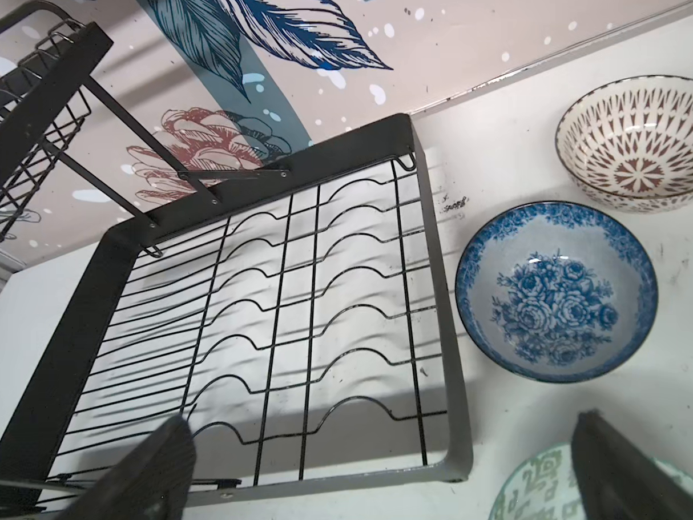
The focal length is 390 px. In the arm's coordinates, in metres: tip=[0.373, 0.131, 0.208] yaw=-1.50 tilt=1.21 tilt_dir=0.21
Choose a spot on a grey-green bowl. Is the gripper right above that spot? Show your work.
Grey-green bowl: pixel (532, 504)
Spot straight below the gripper: (496, 512)
Offset right in the image ≈ 0.023 m
Offset up in the image ≈ -0.001 m
Image right, in the arm's axes = (cos(yaw), sin(yaw)) = (cos(-1.50), sin(-1.50)) = (0.071, -0.997)
Image up, in the arm's axes = (-sin(yaw), cos(yaw)) = (0.997, 0.071)
Move = offset right × image right + offset up × image up = 0.023 × (0.071, -0.997) + (-0.001) × (0.997, 0.071) = (0.001, -0.023) m
New position = tip + move = (0.373, 0.131) + (0.001, -0.023) = (0.374, 0.108) m
Length of the move = √(0.001² + (-0.023)²) = 0.023 m
Lined up (within 0.02 m)? 0.023 ≥ 0.02, so no
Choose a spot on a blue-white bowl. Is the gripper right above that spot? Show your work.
Blue-white bowl: pixel (557, 290)
Spot straight below the gripper: (496, 512)
Offset right in the image ≈ 0.071 m
Offset up in the image ≈ 0.120 m
Image right, in the arm's axes = (cos(yaw), sin(yaw)) = (cos(-1.50), sin(-1.50)) = (0.071, -0.997)
Image up, in the arm's axes = (-sin(yaw), cos(yaw)) = (0.997, 0.071)
Move = offset right × image right + offset up × image up = 0.071 × (0.071, -0.997) + 0.120 × (0.997, 0.071) = (0.125, -0.062) m
New position = tip + move = (0.373, 0.131) + (0.125, -0.062) = (0.498, 0.069) m
Length of the move = √(0.125² + (-0.062)²) = 0.140 m
Lined up (within 0.02 m)? 0.140 ≥ 0.02, so no
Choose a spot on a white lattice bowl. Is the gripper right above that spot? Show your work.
White lattice bowl: pixel (649, 144)
Spot straight below the gripper: (496, 512)
Offset right in the image ≈ 0.171 m
Offset up in the image ≈ 0.218 m
Image right, in the arm's axes = (cos(yaw), sin(yaw)) = (cos(-1.50), sin(-1.50)) = (0.071, -0.997)
Image up, in the arm's axes = (-sin(yaw), cos(yaw)) = (0.997, 0.071)
Move = offset right × image right + offset up × image up = 0.171 × (0.071, -0.997) + 0.218 × (0.997, 0.071) = (0.229, -0.155) m
New position = tip + move = (0.373, 0.131) + (0.229, -0.155) = (0.602, -0.024) m
Length of the move = √(0.229² + (-0.155)²) = 0.277 m
Lined up (within 0.02 m)? 0.277 ≥ 0.02, so no
